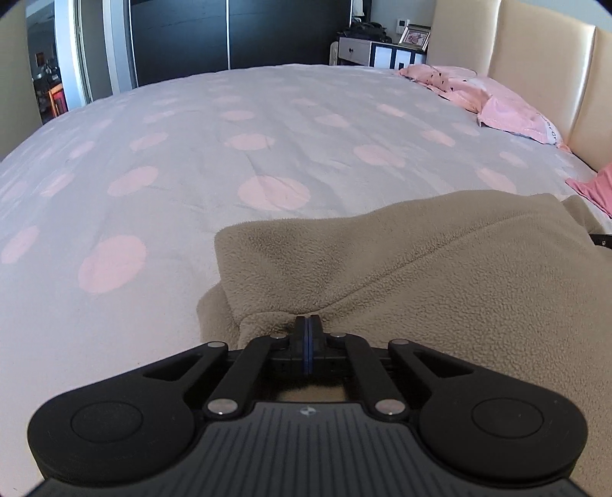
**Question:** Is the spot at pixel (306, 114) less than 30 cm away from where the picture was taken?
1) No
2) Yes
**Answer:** 1) No

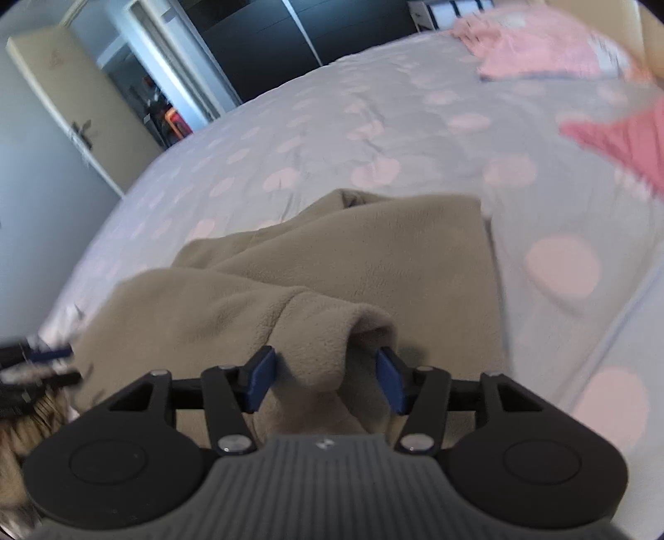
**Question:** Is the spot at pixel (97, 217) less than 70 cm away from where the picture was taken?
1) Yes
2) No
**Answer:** 2) No

